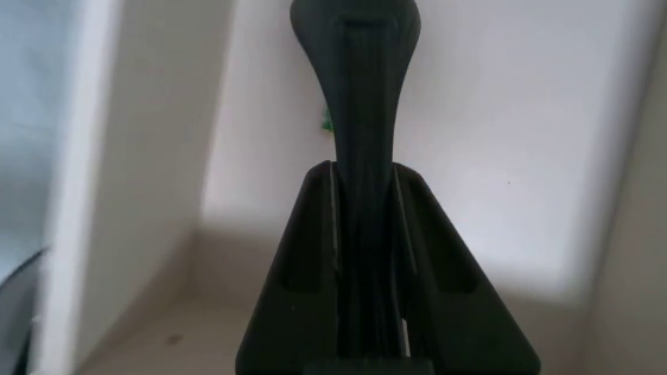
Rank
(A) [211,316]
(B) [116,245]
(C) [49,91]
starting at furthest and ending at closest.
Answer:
(C) [49,91] → (A) [211,316] → (B) [116,245]

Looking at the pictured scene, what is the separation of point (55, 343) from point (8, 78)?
826mm

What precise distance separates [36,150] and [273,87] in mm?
734

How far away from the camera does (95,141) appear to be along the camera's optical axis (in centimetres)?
19.2

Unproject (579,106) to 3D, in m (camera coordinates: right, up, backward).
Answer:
(0.196, 0.065, -0.307)

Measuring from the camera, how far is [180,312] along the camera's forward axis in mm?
298

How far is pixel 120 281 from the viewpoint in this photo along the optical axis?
0.235m

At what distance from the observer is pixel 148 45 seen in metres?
0.216

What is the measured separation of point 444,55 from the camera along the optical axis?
31.7cm

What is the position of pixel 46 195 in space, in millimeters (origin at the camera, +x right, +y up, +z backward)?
(-595, -16, -804)

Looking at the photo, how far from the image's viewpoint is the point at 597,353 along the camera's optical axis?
0.961 ft

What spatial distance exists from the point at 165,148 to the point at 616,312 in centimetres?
33.5

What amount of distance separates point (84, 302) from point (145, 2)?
163 mm

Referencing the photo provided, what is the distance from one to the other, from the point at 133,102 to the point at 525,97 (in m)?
0.285

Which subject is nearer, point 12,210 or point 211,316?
point 211,316

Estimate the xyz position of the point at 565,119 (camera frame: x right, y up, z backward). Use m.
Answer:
(0.187, 0.055, -0.310)

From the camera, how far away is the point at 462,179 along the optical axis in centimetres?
32.1

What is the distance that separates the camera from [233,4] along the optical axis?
0.302 metres

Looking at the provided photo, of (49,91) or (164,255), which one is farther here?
(49,91)

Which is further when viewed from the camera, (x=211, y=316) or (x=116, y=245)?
(x=211, y=316)

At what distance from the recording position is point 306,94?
322mm

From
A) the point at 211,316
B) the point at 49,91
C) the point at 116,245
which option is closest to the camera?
the point at 116,245

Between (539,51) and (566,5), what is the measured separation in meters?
0.039
